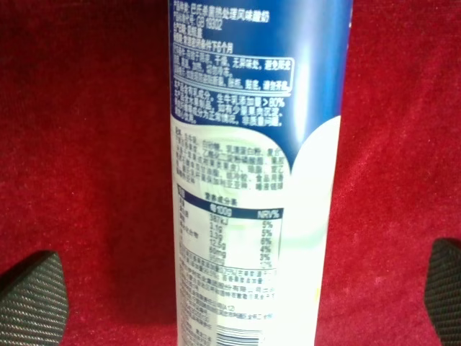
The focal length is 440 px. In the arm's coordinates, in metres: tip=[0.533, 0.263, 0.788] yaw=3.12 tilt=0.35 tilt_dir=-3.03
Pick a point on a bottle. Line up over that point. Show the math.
Bottle: pixel (258, 65)
Where the gripper would land: (240, 267)
Error right in the picture ≈ 0.004 m
Error up in the picture ≈ 0.056 m
Picture right, in the arm's axes = (cos(yaw), sin(yaw)) = (cos(3.12), sin(3.12)) = (-1.000, 0.022)
Picture up, in the arm's axes = (-sin(yaw), cos(yaw)) = (-0.022, -1.000)
Move = error right × picture right + error up × picture up = 0.004 × (-1.000, 0.022) + 0.056 × (-0.022, -1.000) = (-0.005, -0.056) m
Target = tip + move = (0.533, 0.263) + (-0.005, -0.056) = (0.528, 0.207) m
Distance to move = √((-0.005)² + (-0.056)²) = 0.056 m
Lined up already (within 0.02 m)? 0.056 ≥ 0.02, so no
